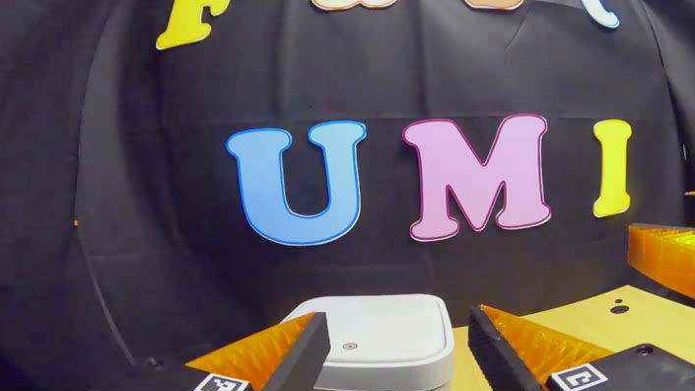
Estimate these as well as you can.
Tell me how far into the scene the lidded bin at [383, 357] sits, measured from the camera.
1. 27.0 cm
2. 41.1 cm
1. 27.0 cm
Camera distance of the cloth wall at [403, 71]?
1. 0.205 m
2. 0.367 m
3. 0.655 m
3. 0.655 m
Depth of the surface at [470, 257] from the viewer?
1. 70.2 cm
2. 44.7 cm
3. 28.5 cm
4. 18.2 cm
1. 70.2 cm
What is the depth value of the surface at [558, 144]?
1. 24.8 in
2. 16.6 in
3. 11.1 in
1. 24.8 in
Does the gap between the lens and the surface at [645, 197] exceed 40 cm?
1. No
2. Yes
2. Yes
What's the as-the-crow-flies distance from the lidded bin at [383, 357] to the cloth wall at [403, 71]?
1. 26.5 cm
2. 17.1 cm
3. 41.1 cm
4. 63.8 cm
4. 63.8 cm
